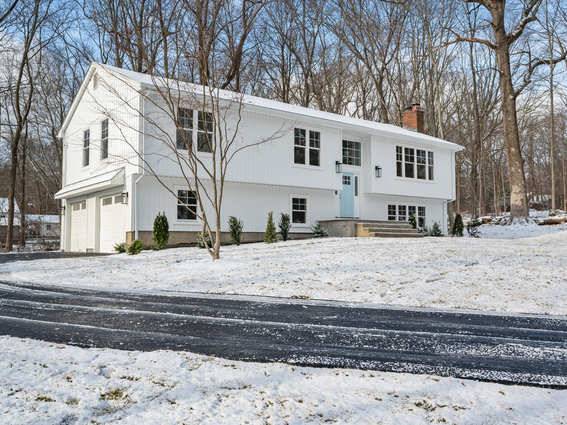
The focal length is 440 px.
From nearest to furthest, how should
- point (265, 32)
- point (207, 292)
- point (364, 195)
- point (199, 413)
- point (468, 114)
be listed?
point (199, 413), point (207, 292), point (364, 195), point (265, 32), point (468, 114)

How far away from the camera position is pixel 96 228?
1671 cm

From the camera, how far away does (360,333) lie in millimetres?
4531

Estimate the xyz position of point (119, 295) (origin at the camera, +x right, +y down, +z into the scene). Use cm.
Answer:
(-260, 132, 695)

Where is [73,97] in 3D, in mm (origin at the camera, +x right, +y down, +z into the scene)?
(-13306, -7279, 27684)

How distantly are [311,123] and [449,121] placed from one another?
2031 centimetres

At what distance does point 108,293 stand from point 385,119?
2665 cm

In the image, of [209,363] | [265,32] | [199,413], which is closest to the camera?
[199,413]

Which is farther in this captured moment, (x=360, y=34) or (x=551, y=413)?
(x=360, y=34)

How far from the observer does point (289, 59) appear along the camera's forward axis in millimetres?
29690

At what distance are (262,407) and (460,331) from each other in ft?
9.68

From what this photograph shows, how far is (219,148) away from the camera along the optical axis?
14747 millimetres

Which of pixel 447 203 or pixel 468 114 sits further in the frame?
pixel 468 114

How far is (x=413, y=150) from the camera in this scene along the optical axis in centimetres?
2081

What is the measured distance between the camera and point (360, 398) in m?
2.70

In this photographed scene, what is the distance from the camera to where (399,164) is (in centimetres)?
2020

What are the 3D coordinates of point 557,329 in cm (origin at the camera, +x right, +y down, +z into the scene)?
(305, 131, 488)

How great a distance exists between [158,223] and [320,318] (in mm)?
9733

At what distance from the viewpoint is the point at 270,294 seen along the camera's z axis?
283 inches

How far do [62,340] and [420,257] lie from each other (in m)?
7.94

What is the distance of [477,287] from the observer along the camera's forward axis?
732cm

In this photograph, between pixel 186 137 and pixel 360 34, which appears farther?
pixel 360 34

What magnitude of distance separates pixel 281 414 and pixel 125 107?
47.6 ft
